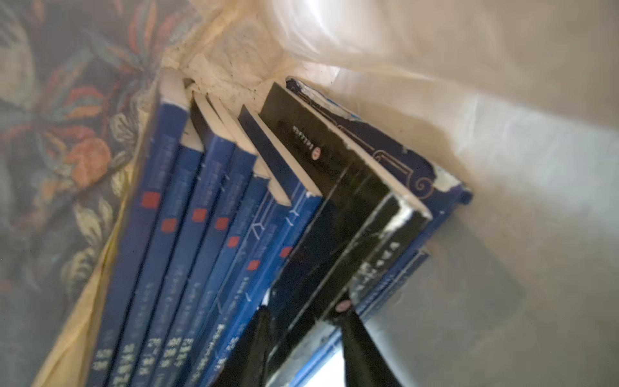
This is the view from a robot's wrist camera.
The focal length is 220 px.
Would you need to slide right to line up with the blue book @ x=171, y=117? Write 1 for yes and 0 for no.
0

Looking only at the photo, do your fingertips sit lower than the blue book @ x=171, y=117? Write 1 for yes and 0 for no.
1

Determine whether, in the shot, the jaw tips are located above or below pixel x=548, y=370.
above

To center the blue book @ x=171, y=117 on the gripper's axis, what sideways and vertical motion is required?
left: 48 millimeters, up: 76 millimeters

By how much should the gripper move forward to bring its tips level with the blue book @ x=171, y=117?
16 millimeters

